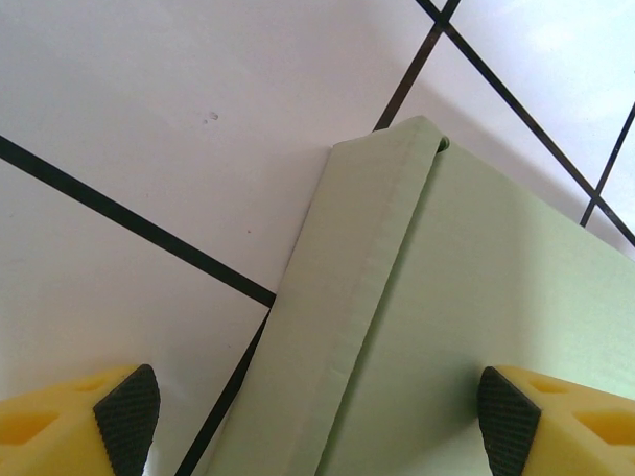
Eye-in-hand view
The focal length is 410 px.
Going by depth from the camera, is the spot at pixel (102, 409) the nearer one relative to the spot at pixel (196, 121)? Reply YES or NO.
YES
Going by depth from the camera, is the spot at pixel (350, 215) the nearer one relative to the spot at pixel (614, 192)? Reply YES or NO.
YES
how far away is the spot at pixel (350, 215) from the spot at pixel (196, 121)
approximately 4.4 cm
What's the depth of the spot at pixel (379, 195) in this frame?
approximately 8.4 cm
